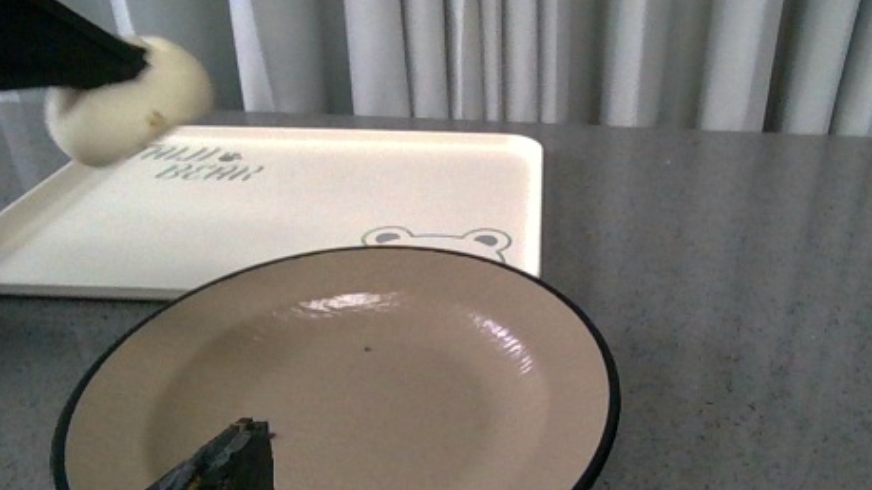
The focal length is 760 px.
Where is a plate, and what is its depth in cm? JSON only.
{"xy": [434, 388], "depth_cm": 34.4}
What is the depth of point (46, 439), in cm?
34.2
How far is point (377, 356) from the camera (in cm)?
36.3
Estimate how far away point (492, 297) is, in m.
0.371
